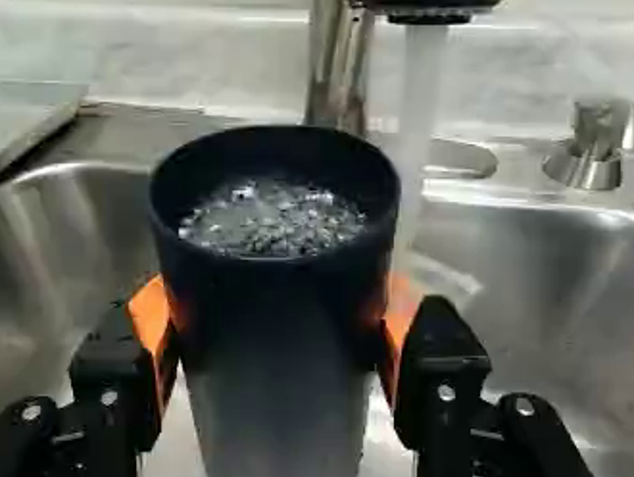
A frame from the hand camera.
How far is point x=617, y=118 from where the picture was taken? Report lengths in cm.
I'd estimate 33.4 centimeters.

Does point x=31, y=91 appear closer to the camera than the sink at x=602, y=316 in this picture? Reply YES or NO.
NO

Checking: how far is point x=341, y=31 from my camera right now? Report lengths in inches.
About 11.0 inches.

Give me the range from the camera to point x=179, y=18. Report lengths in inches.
16.4 inches from the camera.

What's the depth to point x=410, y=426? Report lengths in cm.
Depth: 14.0 centimeters.

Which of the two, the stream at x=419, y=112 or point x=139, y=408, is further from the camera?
I think the stream at x=419, y=112.

